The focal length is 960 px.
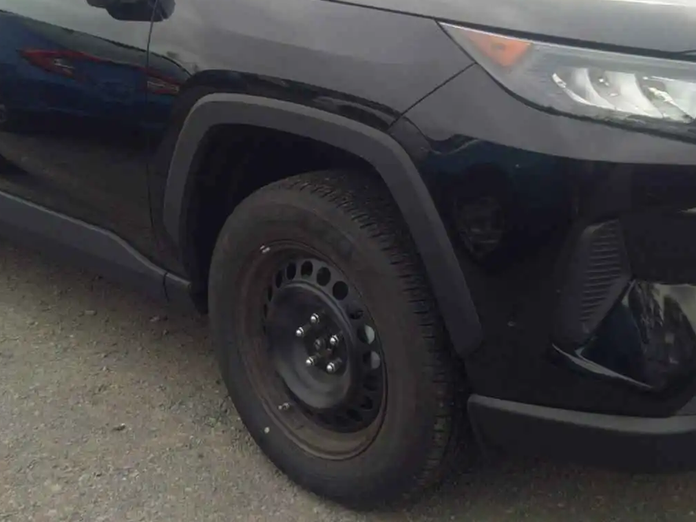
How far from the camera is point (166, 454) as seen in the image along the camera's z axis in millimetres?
2687

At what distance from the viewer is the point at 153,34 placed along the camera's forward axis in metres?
2.40

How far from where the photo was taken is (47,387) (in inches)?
121

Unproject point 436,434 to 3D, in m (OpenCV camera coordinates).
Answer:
(0.19, 0.37, 2.09)

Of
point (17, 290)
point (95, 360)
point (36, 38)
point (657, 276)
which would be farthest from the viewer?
point (17, 290)

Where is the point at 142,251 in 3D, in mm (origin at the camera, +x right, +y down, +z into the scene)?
(-573, -29, 2705)

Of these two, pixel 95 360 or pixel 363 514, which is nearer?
pixel 363 514

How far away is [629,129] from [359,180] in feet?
2.14

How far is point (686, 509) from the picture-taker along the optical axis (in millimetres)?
2368

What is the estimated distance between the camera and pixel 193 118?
7.60 ft

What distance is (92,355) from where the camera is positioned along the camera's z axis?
10.8ft

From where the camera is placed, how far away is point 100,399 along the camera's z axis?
300cm

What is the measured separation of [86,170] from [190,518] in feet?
3.28

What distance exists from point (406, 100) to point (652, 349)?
0.67 m

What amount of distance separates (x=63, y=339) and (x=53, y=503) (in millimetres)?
1016

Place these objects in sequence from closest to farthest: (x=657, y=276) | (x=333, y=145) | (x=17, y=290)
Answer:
1. (x=657, y=276)
2. (x=333, y=145)
3. (x=17, y=290)

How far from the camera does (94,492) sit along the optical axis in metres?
2.53

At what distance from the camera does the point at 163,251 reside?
8.60ft

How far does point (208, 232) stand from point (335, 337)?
498mm

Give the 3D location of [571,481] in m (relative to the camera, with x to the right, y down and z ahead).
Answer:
(0.57, 0.56, 2.48)

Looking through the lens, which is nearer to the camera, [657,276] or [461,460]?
[657,276]

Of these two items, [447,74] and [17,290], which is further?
[17,290]

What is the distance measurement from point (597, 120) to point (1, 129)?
198 cm
